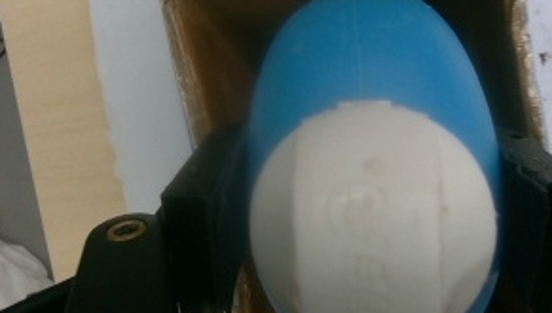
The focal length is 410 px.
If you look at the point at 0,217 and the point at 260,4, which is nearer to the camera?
the point at 260,4

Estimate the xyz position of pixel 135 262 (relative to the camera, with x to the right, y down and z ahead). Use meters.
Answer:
(-0.021, 0.016, 0.067)

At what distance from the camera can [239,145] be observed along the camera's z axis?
0.093 m

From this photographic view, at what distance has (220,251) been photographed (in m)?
0.078

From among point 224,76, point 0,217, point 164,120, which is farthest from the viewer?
point 0,217

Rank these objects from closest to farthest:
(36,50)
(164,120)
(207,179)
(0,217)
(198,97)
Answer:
(207,179) < (198,97) < (164,120) < (36,50) < (0,217)

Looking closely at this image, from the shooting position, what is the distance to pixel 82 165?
33.9cm

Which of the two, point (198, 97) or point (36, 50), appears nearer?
point (198, 97)

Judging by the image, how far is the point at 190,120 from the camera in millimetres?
121

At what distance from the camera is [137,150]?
1.047 ft

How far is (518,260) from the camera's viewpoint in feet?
0.256

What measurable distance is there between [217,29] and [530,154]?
0.111 meters

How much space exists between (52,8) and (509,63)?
341mm

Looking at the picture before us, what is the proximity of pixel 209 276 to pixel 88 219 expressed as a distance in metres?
0.296

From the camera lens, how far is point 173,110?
309mm

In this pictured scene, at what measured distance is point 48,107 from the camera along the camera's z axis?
34.3cm

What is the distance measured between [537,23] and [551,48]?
0.060ft

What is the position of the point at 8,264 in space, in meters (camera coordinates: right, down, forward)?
(-0.639, 0.259, 1.079)

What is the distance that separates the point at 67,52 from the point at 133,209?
133 millimetres

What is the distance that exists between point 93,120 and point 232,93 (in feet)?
0.715

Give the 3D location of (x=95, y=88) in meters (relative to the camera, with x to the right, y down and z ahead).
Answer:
(-0.137, -0.053, 0.330)

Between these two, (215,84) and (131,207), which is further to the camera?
(131,207)

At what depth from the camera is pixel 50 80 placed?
0.341m
